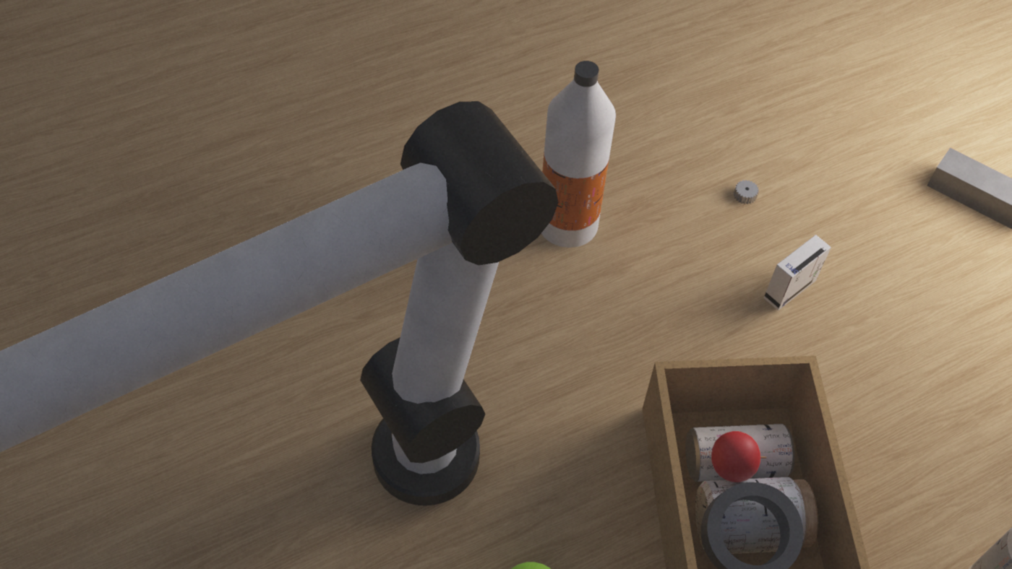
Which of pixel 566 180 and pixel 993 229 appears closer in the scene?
pixel 566 180

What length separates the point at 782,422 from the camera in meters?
1.45

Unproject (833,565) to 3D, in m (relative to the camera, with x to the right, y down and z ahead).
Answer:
(0.384, 0.330, 1.305)

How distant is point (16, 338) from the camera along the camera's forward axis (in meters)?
1.49

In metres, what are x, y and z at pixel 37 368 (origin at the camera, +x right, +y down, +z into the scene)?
(-0.386, 0.070, 0.919)

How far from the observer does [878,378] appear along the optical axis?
149.3 centimetres

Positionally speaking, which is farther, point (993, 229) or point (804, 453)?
point (993, 229)

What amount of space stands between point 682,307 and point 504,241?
598 mm

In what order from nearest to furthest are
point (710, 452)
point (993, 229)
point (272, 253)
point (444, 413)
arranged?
point (272, 253)
point (444, 413)
point (710, 452)
point (993, 229)

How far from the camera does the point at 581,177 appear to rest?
1.47 metres

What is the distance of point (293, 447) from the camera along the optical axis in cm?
141.1

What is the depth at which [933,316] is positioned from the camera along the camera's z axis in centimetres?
155.2

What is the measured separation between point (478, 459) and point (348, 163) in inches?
21.25

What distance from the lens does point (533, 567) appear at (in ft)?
4.15

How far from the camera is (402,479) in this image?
135.3 centimetres

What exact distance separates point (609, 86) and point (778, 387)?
61.3 cm

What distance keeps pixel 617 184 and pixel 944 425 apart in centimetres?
56.9

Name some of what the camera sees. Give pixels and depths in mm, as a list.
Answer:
- bottle (577,156): 1438 mm
- gear (746,192): 1649 mm
